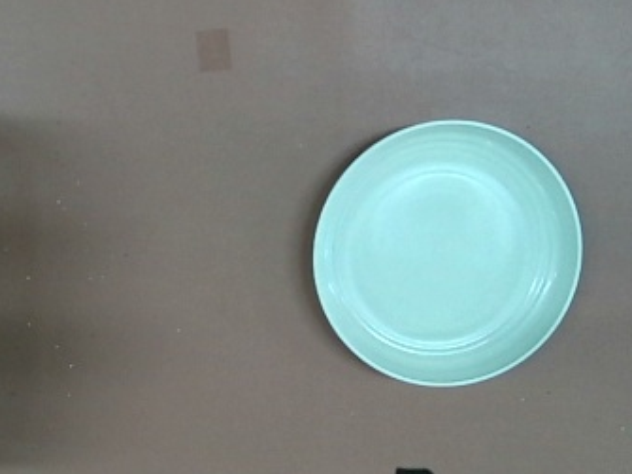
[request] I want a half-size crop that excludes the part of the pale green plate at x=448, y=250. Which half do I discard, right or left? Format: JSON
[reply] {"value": "right"}
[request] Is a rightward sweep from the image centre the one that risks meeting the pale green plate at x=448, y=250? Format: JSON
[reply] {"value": "yes"}
